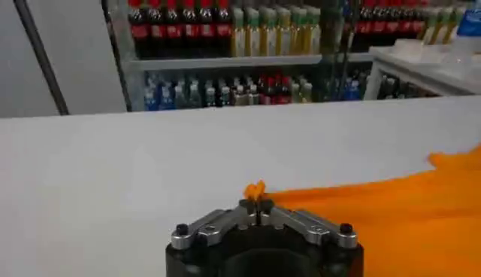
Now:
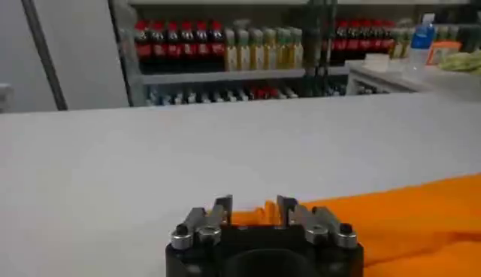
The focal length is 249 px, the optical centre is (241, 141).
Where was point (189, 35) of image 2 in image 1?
[190, 13]
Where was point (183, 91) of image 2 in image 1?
[184, 77]
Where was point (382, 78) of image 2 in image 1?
[414, 71]
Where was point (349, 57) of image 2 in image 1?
[375, 43]
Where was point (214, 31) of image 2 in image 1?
[220, 9]
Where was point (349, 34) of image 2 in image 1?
[374, 14]
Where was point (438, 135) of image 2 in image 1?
out of view
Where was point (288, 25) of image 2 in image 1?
[305, 3]
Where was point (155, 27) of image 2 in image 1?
[152, 4]
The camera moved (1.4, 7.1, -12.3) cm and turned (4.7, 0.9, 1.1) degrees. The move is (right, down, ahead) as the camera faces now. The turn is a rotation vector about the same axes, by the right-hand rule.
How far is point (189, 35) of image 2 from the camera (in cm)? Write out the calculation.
In image 1: (190, 13)
Lens distortion: small
With the camera's turn undone = (190, 13) rotated by (-4.7, -0.9, -1.1) degrees = (186, 38)
Parallax in x = 186 − 189 = -3 px, too small to triangulate
Estimated depth ≈ 121.2 cm
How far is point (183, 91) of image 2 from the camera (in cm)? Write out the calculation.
In image 1: (184, 77)
Lens distortion: small
With the camera's turn undone = (184, 77) rotated by (-4.7, -0.9, -1.1) degrees = (180, 99)
Parallax in y = 99 − 91 = 8 px, too small to triangulate
Estimated depth ≈ 145.9 cm
